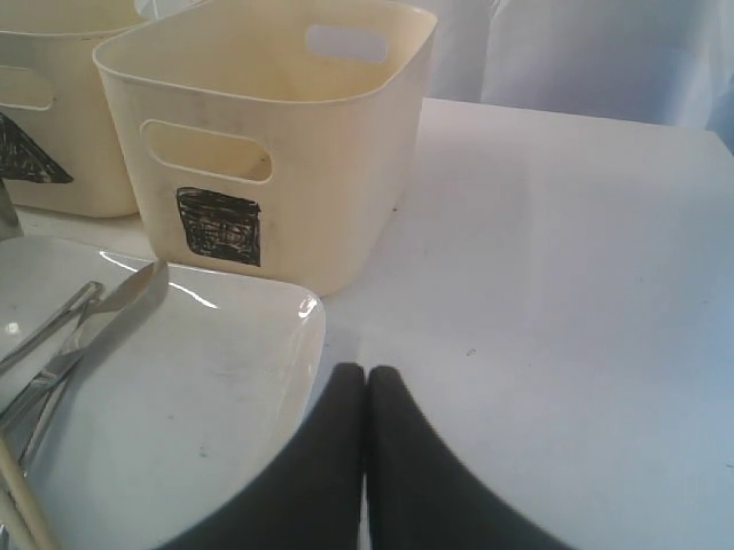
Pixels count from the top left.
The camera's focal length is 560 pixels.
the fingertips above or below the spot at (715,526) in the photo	above
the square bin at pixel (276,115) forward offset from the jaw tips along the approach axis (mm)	194
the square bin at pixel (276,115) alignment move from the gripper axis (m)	0.04 left and 0.04 up
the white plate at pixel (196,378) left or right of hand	left
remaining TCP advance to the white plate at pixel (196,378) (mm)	178
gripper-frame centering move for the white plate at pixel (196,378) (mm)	94 left and 110 down
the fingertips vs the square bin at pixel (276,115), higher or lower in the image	lower
